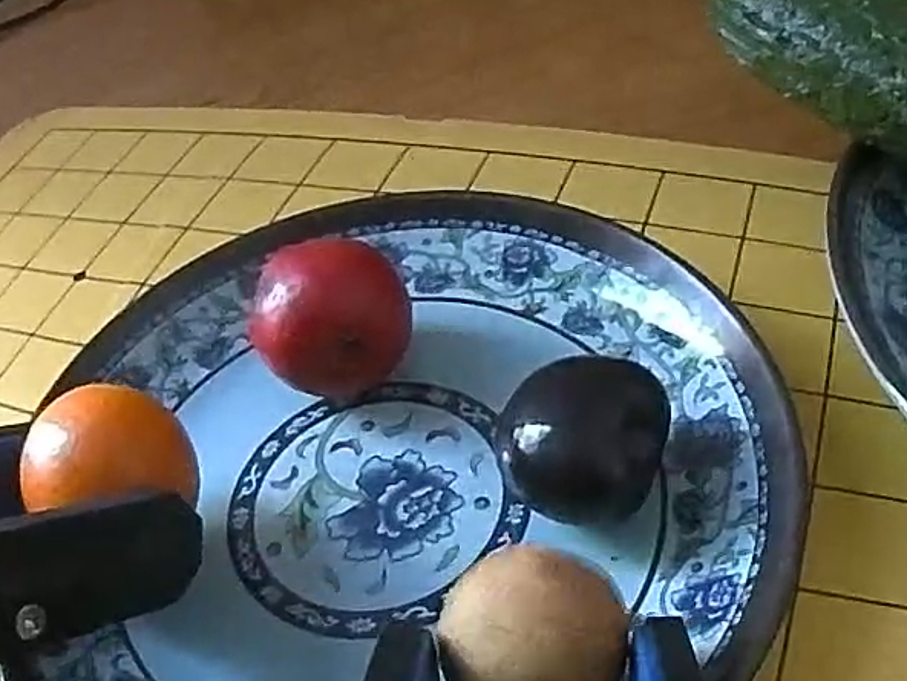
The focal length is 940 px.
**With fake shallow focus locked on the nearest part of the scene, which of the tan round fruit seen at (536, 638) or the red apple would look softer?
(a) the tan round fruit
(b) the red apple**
b

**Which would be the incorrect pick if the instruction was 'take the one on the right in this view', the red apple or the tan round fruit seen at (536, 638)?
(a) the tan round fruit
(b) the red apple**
b

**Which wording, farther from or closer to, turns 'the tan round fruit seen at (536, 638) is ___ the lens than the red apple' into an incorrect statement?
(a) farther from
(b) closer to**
a

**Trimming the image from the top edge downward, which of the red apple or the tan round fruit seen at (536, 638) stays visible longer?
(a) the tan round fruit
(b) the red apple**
a

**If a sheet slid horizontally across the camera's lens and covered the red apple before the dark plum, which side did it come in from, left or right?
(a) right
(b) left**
b

